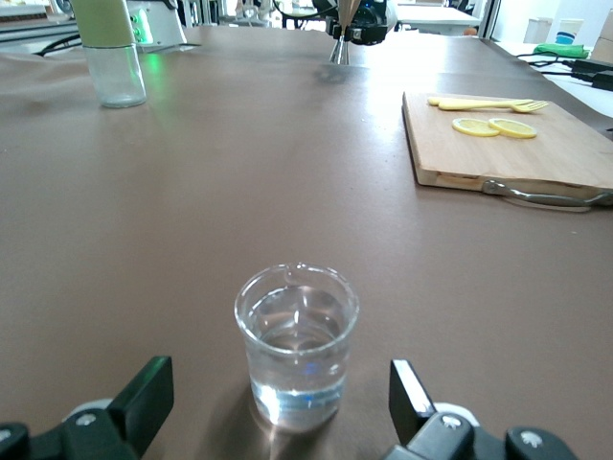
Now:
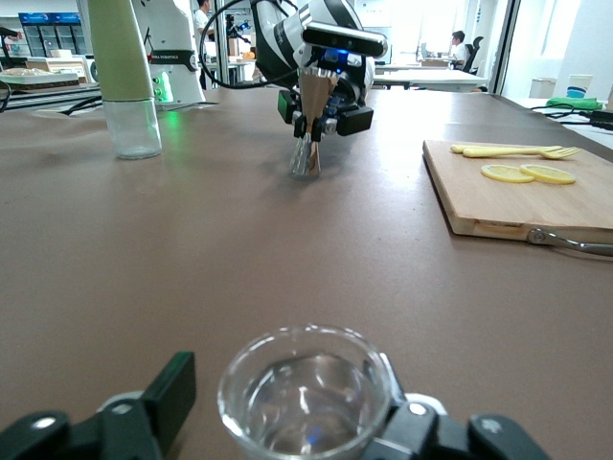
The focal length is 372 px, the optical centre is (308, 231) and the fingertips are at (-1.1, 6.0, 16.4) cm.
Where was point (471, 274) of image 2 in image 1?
[428, 221]
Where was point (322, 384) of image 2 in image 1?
[307, 306]
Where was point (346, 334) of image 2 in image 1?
[327, 272]
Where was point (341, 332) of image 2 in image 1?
[324, 270]
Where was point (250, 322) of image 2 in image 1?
[233, 274]
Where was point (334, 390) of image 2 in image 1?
[317, 311]
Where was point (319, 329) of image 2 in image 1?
[307, 267]
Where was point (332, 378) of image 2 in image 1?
[315, 302]
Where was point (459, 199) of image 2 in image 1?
[426, 152]
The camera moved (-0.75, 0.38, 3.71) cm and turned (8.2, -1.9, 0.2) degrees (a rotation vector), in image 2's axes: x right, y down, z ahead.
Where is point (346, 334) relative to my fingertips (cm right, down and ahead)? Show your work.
Match in image 1: (327, 272)
Lens distortion: small
Without the rotation = (327, 272) rotated by (-8.2, 1.9, -0.2) degrees = (340, 327)
Shift in y = 327 − 334 = -7 px, too small to triangulate
Estimated depth ≈ 19.3 cm
Right of the camera = (x − centre x) × depth / focal length = (346 − 308) × 19.3 / 372 = 2.0 cm
Down from the camera = (y − centre y) × depth / focal length = (334 − 231) × 19.3 / 372 = 5.3 cm
Offset = (right, down, depth) − fingertips = (2.0, 5.3, 19.3) − (-1.1, 6.0, 16.4) = (3.1, -0.7, 2.9) cm
Would closing now pinch that exact spot? no
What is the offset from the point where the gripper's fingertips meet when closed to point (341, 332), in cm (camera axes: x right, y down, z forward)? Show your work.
Match in image 1: (324, 270)
Lens distortion: small
Without the rotation = (324, 270) rotated by (-8.2, 1.9, -0.2) degrees = (337, 325)
Shift in y = 325 − 332 = -7 px, too small to triangulate
Estimated depth ≈ 19.7 cm
Right of the camera = (x − centre x) × depth / focal length = (341 − 308) × 19.7 / 372 = 1.7 cm
Down from the camera = (y − centre y) × depth / focal length = (332 − 231) × 19.7 / 372 = 5.3 cm
Offset = (right, down, depth) − fingertips = (1.7, 5.3, 19.7) − (-1.1, 6.0, 16.4) = (2.8, -0.7, 3.3) cm
Would closing now pinch that exact spot? no
